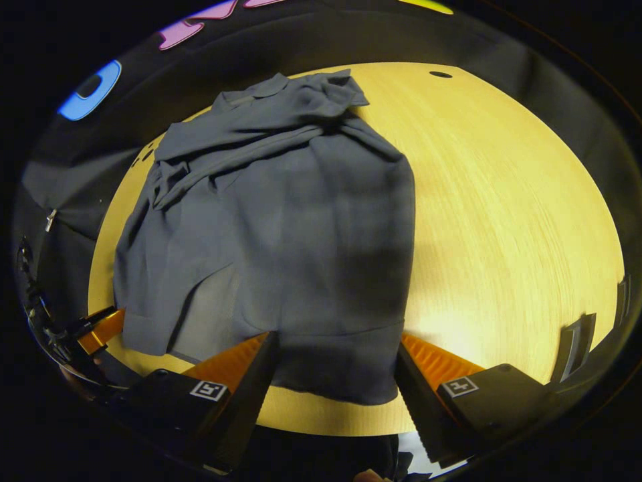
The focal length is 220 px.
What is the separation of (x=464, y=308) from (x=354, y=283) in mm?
94

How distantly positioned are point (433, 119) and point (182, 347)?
44.5 cm

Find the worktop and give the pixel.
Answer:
(511, 221)

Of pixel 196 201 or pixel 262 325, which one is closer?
pixel 262 325

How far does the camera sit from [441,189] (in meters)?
0.183

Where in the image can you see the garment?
(284, 234)

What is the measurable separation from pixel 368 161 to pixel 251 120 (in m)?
0.204

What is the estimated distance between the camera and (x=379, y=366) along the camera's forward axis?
11.7cm

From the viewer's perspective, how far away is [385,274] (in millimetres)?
153

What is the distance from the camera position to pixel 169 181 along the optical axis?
10.07 inches

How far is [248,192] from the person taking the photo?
223mm

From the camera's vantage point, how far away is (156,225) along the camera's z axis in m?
0.239

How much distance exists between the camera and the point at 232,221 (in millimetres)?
212

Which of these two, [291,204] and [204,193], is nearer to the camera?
[291,204]

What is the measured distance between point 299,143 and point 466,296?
24.4 cm

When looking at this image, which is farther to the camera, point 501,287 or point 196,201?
point 196,201

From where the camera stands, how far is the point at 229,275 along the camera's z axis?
18.7 centimetres

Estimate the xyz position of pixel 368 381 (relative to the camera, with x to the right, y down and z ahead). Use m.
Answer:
(0.033, 0.110, 0.116)

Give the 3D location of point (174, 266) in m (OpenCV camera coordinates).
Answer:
(-0.167, 0.032, 0.202)
